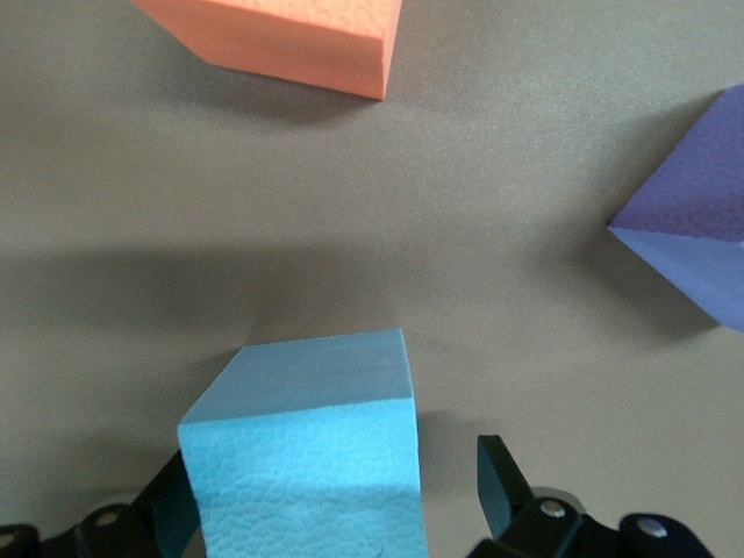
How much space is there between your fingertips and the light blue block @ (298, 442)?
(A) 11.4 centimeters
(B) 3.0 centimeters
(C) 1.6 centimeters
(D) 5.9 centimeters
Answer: D
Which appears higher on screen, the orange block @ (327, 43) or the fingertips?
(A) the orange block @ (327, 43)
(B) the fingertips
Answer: A
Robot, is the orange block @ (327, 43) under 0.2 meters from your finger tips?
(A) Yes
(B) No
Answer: A
